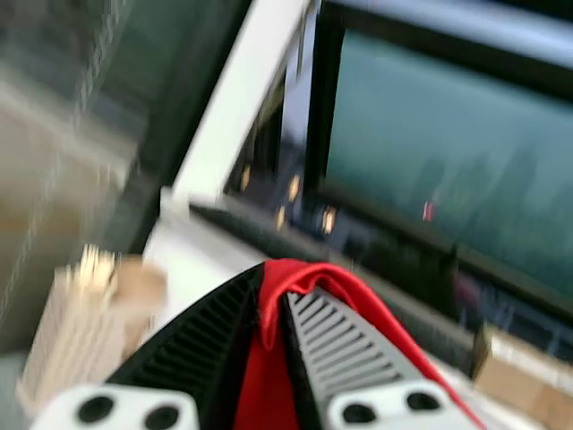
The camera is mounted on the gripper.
[request] how far between point (396, 79) and point (204, 389)
(in metres) Roughly is fine. Just the number.
[reply] 0.83
[request] Tell me the distance from the viewpoint to point (204, 389). (in metres) Roughly is fine. Just the number.
[reply] 0.08
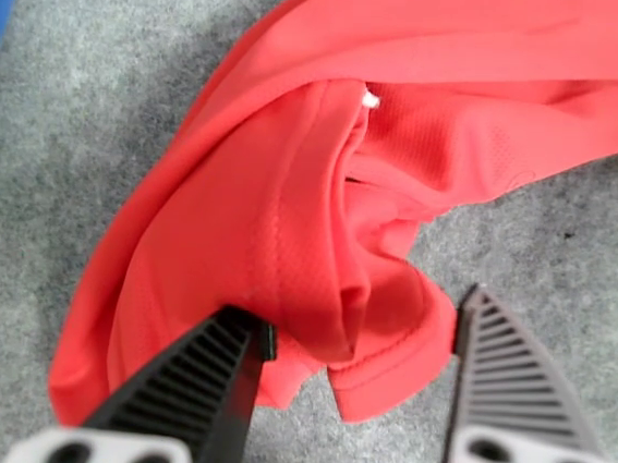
[request] how far between point (356, 454) and point (565, 448)
(in metres) Roughly is fine. Just the number.
[reply] 0.15
[request] Tell me the distance from the viewpoint to point (22, 273). (in metres) Roughly is fine. Just the number.
[reply] 0.21
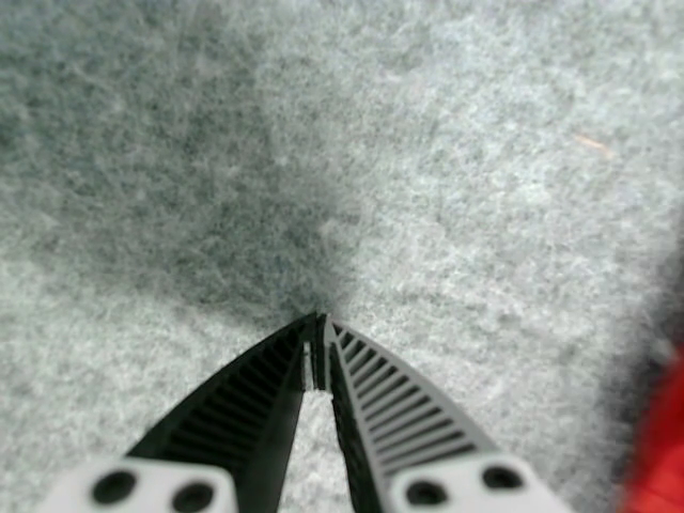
[request] how far between point (643, 160) and point (512, 181)
(in metres) Roughly is fine. Just the number.
[reply] 0.03
[request] Tell me the distance from the viewpoint to point (210, 202). (in metres) Roughly is fine. Just the number.
[reply] 0.11
